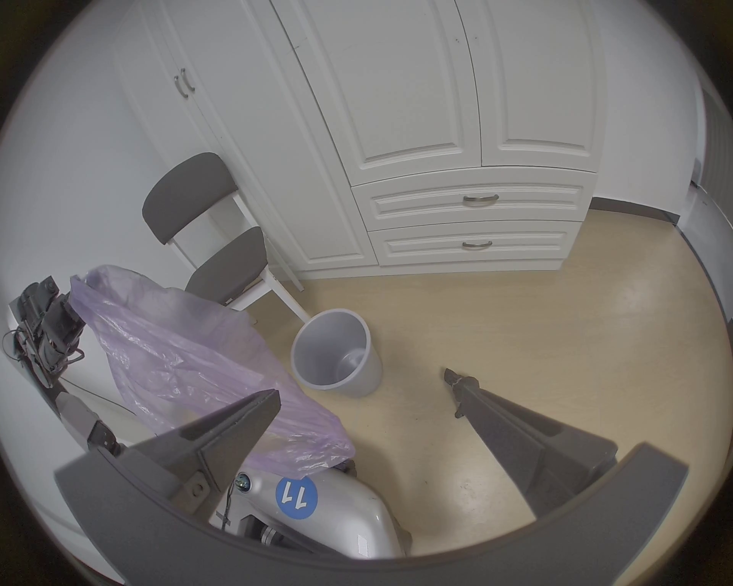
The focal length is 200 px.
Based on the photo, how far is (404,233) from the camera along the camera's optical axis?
0.700 meters

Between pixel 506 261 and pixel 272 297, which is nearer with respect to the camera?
pixel 506 261

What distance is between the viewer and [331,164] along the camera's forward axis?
53.9 cm

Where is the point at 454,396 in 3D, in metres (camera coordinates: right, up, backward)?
(0.265, -0.312, -0.529)

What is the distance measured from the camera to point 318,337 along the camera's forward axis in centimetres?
60.2

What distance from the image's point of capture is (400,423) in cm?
52.6

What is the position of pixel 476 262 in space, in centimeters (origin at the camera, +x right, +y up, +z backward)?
(44.3, 12.5, -73.0)

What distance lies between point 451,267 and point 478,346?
13.44 inches

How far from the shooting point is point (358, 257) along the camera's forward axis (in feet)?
2.794

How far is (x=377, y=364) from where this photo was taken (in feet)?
1.887

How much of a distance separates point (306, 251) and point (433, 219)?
0.570 meters

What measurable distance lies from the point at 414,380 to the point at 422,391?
4.2 cm

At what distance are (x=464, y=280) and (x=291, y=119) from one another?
834 millimetres

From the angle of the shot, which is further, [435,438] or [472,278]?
[472,278]

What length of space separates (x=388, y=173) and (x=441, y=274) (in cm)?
48.0

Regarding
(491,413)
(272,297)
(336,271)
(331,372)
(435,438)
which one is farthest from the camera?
(272,297)

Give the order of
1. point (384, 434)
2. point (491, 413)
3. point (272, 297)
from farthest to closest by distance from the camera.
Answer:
point (272, 297), point (384, 434), point (491, 413)

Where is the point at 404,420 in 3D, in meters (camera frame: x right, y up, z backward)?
(0.115, -0.382, -0.530)

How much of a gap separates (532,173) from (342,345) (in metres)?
0.804

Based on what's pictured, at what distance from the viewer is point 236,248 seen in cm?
62.2

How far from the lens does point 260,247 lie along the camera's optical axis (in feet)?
1.813

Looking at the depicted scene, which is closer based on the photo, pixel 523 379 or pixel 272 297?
pixel 523 379

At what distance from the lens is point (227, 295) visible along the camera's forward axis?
0.459 m
